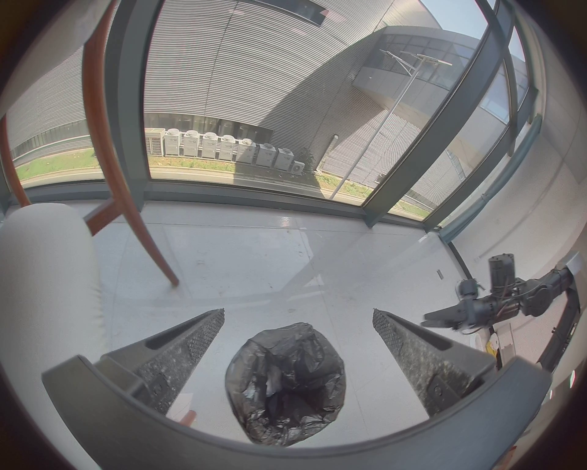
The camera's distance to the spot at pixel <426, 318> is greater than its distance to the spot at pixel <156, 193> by 263 mm.
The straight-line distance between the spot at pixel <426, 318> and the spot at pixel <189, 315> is 1403 mm.
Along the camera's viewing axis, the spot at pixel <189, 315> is 434 mm out.
